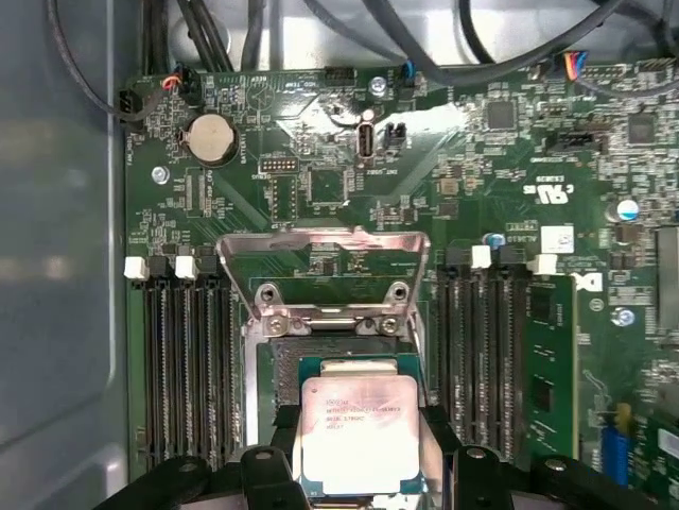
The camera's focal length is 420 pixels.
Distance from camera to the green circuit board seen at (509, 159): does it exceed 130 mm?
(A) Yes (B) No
(A) Yes
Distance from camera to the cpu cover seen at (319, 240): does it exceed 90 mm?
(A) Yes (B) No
(A) Yes
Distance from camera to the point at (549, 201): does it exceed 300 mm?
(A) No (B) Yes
(A) No
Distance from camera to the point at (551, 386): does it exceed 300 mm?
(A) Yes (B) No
(B) No
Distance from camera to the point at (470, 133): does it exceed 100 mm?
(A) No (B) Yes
(B) Yes
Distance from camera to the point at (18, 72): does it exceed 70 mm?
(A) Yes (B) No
(A) Yes
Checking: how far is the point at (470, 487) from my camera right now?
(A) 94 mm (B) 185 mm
(A) 94 mm
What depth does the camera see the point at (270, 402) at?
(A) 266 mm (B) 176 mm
(B) 176 mm
